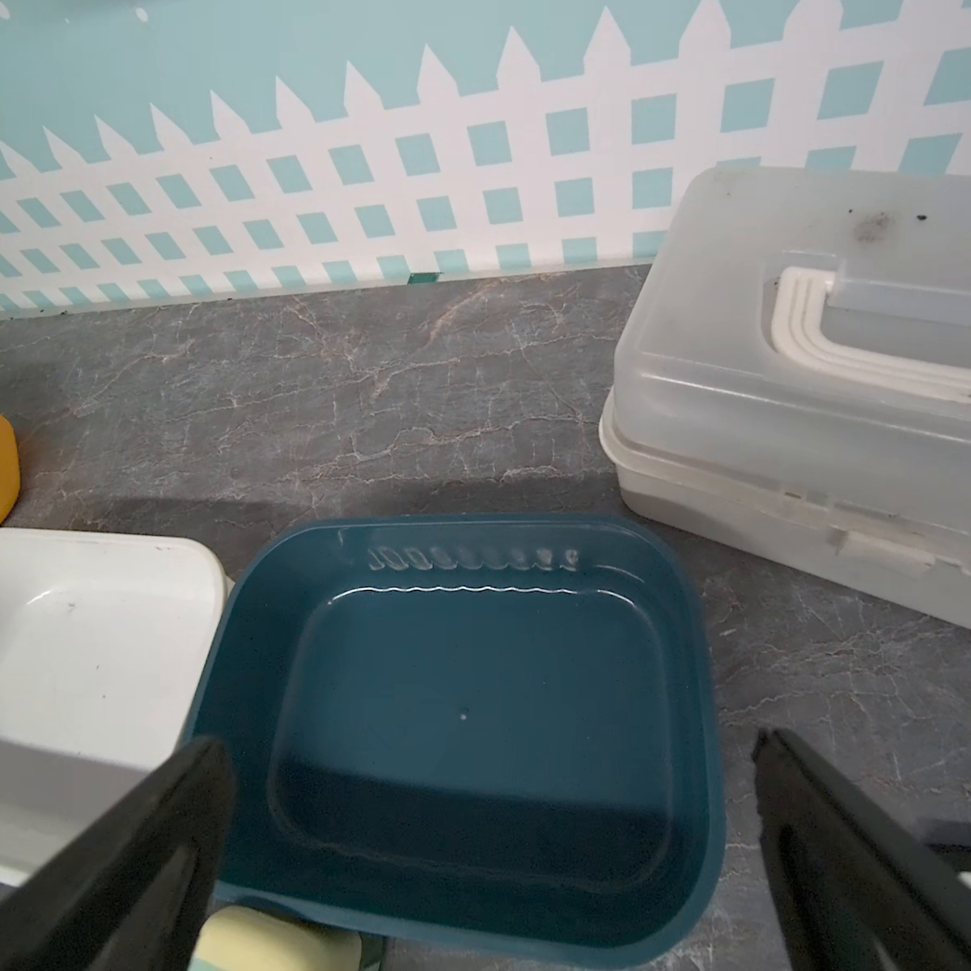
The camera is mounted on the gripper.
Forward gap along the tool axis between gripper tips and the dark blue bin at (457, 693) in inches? 6.2 inches.
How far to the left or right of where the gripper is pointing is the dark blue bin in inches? Left: 0.7 inches.
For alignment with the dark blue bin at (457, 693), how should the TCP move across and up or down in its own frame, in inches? Left: 0.7 inches; down: 6.0 inches.
